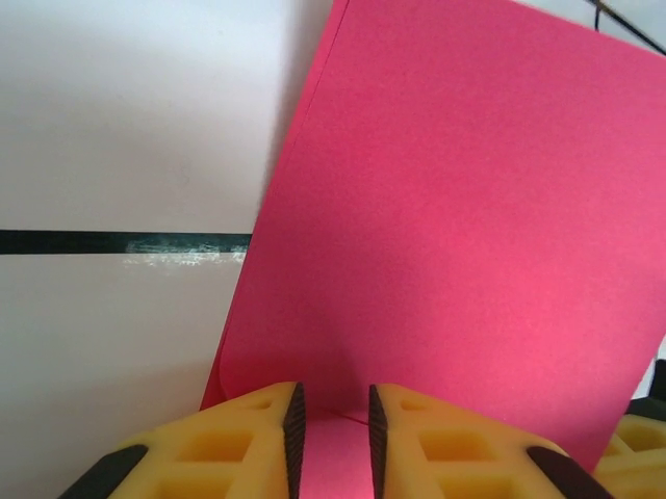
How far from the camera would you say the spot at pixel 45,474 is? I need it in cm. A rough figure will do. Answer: around 7cm
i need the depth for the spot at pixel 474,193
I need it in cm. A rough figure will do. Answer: around 9cm
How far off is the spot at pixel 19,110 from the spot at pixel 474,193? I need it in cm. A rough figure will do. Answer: around 9cm
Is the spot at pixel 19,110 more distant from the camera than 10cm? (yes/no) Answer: no
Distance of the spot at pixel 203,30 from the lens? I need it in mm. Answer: around 81mm
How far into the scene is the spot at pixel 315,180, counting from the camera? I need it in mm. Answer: around 91mm
